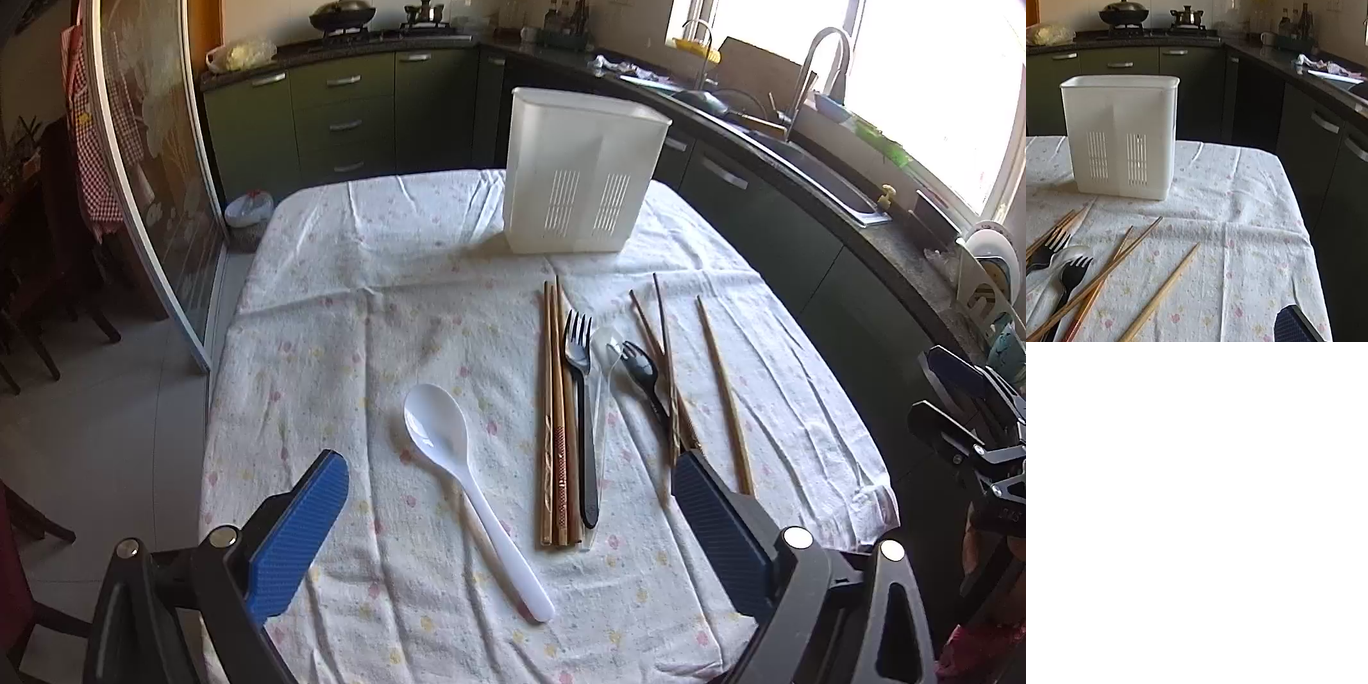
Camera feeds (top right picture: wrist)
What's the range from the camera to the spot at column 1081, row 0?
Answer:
2.051 meters
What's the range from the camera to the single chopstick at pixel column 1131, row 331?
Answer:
0.245 meters
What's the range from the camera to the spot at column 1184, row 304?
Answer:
0.285 meters
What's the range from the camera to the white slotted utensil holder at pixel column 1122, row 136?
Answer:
0.393 meters
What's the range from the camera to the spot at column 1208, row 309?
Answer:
0.281 meters
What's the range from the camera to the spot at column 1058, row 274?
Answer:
0.299 meters
